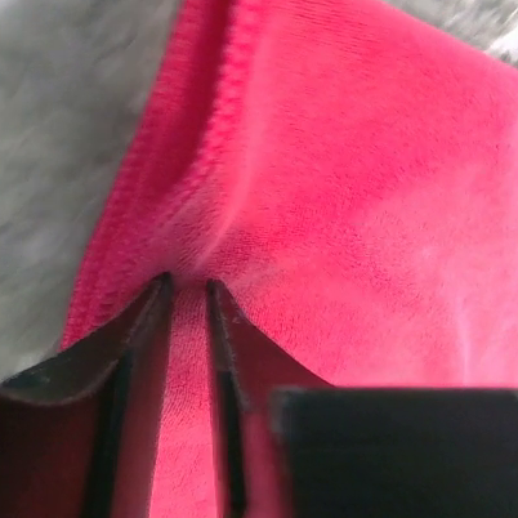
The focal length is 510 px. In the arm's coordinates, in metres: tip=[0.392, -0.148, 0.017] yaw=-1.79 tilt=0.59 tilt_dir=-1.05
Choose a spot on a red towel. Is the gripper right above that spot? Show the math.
Red towel: at (401, 200)
Spot straight below the gripper: (184, 286)
Offset right in the picture ~ 0.077 m
Offset up in the picture ~ 0.016 m
Picture right, in the arm's axes = (cos(yaw), sin(yaw)) = (cos(-1.79), sin(-1.79)) = (-0.217, -0.976)
Picture up, in the arm's axes = (-sin(yaw), cos(yaw)) = (0.976, -0.217)
Move = offset right * picture right + offset up * picture up = 0.077 * (-0.217, -0.976) + 0.016 * (0.976, -0.217) = (-0.001, -0.079) m
New position = tip + move = (0.392, -0.148) + (-0.001, -0.079) = (0.391, -0.227) m
Length of the move = sqrt((-0.001)**2 + (-0.079)**2) = 0.079 m
Lined up (within 0.02 m)? 0.079 >= 0.02, so no
